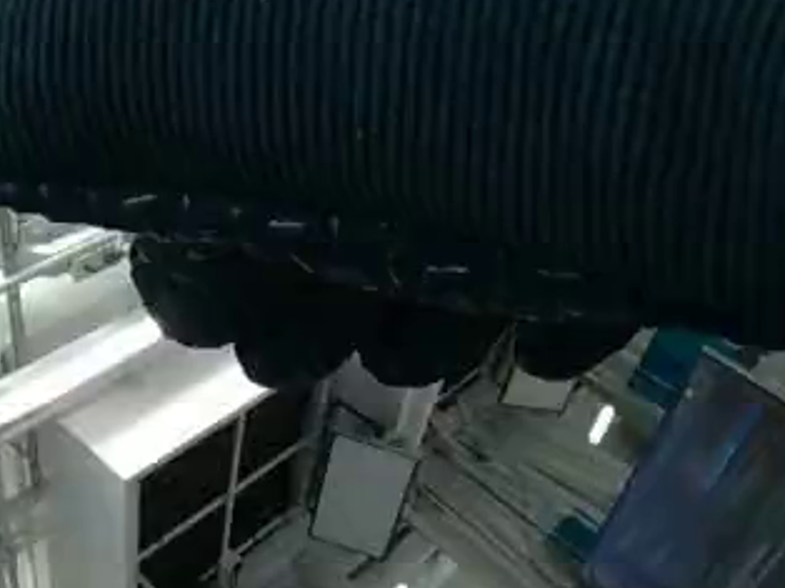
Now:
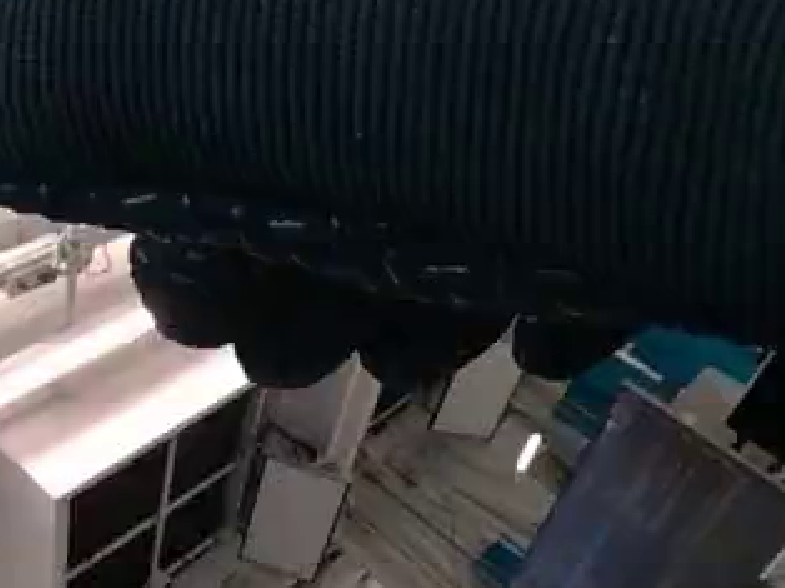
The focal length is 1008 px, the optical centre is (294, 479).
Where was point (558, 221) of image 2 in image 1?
on the gripper
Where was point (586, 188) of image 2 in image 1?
on the gripper
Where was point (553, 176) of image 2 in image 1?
on the gripper
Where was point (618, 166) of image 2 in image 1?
on the gripper
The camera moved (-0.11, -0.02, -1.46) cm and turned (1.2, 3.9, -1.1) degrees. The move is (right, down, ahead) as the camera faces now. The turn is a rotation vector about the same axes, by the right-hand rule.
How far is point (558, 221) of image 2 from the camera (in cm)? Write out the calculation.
In image 1: it moves with the camera, so can't triangulate
Estimated depth ≈ 6.5 cm
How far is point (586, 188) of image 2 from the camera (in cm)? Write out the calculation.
In image 1: it moves with the camera, so can't triangulate
Estimated depth ≈ 6.3 cm
